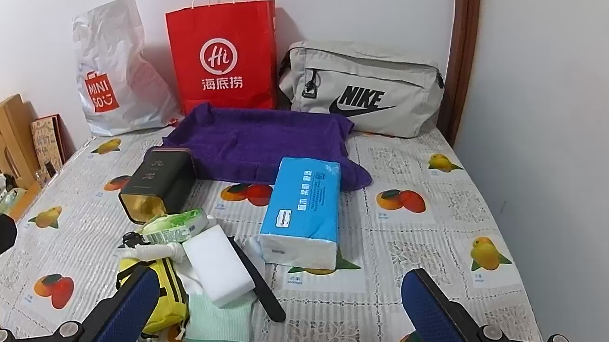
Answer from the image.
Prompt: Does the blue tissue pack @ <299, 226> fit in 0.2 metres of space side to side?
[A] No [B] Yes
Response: [B]

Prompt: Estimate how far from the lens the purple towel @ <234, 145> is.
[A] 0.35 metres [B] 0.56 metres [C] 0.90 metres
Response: [B]

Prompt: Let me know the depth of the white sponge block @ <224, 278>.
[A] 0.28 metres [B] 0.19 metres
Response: [A]

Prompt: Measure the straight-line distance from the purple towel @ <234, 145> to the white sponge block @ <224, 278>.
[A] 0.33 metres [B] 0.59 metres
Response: [A]

